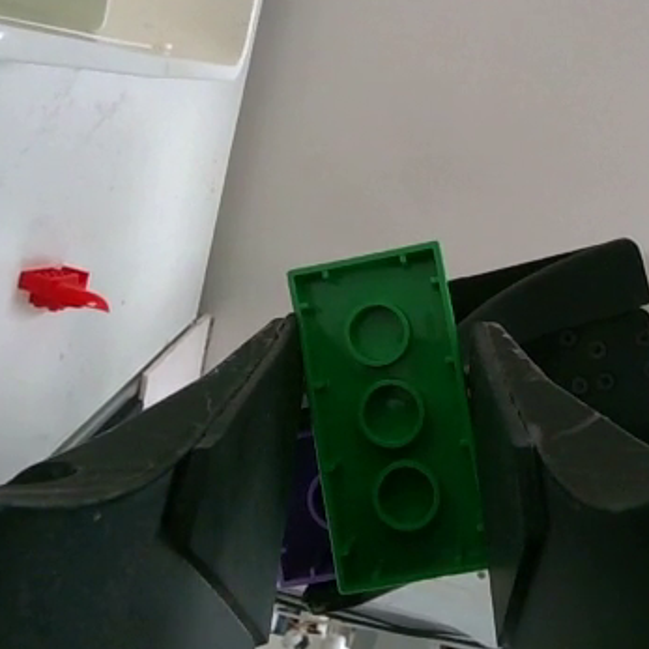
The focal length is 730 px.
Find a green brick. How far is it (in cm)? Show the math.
Position in the image: (374, 315)
Edges: (364, 257), (416, 580)
Size in pixels = sqrt((416 - 364)^2 + (580 - 257)^2) = 327 px
Physical size ≈ 6.1 cm
Distance from the camera = focal length * physical size / size in pixels = 730 * 6.1 / 327 = 13.6 cm
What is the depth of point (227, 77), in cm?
30.9
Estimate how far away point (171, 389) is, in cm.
71.2
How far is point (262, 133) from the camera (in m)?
0.759
